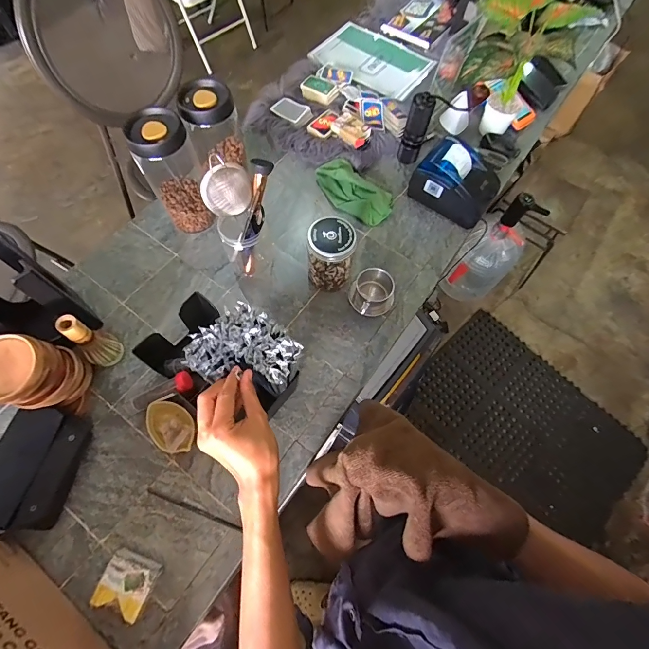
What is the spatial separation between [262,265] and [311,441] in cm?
38.8

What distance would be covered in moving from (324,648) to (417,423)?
1.303 meters

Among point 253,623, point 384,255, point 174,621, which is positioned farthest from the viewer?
point 384,255

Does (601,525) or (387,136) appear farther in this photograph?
(601,525)

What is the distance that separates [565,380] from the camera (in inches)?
70.08

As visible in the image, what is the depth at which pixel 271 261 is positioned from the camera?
0.775m

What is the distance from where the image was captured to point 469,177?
76.7 centimetres

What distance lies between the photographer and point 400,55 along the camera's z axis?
3.559ft

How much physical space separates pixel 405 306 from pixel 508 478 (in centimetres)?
128.5

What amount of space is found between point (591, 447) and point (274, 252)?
1778 mm

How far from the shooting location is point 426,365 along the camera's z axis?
67.02 inches

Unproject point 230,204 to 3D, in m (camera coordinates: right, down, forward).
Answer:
(-0.173, -0.221, 0.639)

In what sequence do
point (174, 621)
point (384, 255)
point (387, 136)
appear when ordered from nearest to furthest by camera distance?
point (174, 621) < point (384, 255) < point (387, 136)

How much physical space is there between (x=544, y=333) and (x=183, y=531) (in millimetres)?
1925

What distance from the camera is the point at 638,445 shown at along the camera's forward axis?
1650 mm

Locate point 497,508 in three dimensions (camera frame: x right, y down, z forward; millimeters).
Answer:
(185, 197, 371)

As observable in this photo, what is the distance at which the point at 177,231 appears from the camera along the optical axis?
799 mm

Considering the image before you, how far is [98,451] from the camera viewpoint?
1.949ft

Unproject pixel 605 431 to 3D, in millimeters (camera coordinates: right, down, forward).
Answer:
(1355, 514, 1672)

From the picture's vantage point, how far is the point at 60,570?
535mm

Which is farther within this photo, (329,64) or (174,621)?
(329,64)

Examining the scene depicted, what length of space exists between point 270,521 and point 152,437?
0.978 feet
